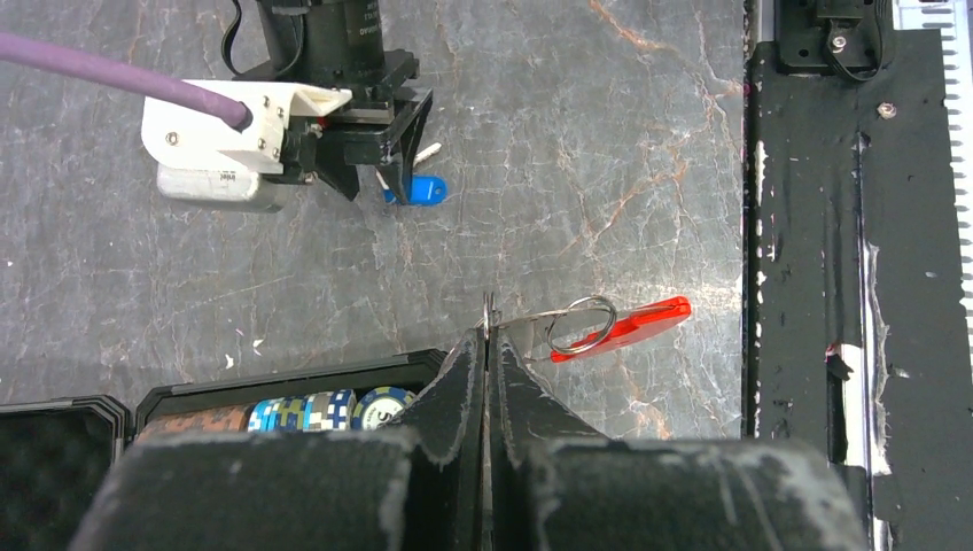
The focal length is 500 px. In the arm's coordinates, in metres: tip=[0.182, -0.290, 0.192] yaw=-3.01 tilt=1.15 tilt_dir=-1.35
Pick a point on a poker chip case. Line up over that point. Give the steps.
Poker chip case: pixel (69, 435)
Where the gripper would land: (545, 376)
Gap right in the picture: about -0.287 m
Gap up in the picture: about -0.035 m
Picture right, in the arm's axes = (cos(yaw), sin(yaw)) = (cos(-3.01), sin(-3.01)) = (-0.991, -0.131)
Picture up, in the arm's axes = (-sin(yaw), cos(yaw)) = (0.131, -0.991)
Move = gap right * picture right + gap up * picture up = -0.287 * (-0.991, -0.131) + (-0.035) * (0.131, -0.991) = (0.280, 0.072) m
New position = tip + move = (0.182, -0.290) + (0.280, 0.072) = (0.462, -0.218) m
Length of the move = sqrt(0.280^2 + 0.072^2) = 0.289 m
Lined up to begin with (within 0.02 m)? 0.289 >= 0.02, so no
